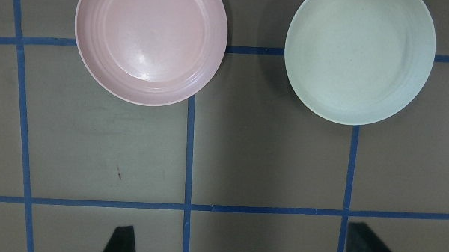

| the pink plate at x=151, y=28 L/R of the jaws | Left |
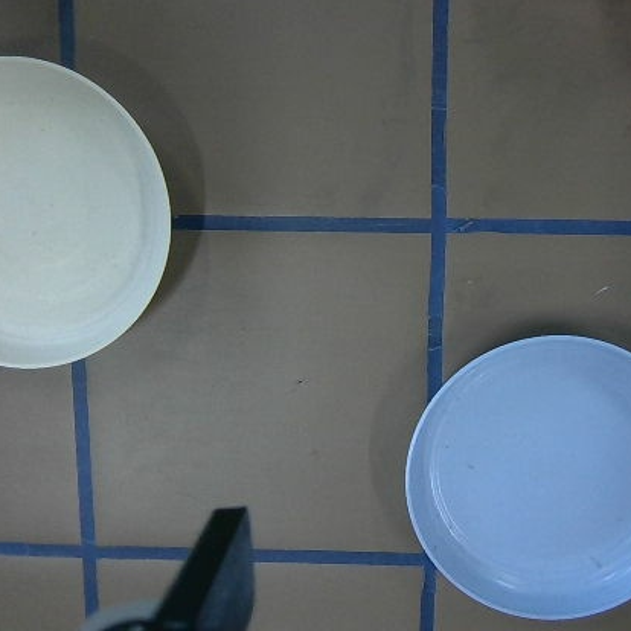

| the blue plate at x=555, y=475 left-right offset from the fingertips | 88 mm right |
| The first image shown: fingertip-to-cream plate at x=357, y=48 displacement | 185 mm right, 101 mm up, 331 mm forward |
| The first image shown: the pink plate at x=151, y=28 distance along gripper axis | 331 mm |
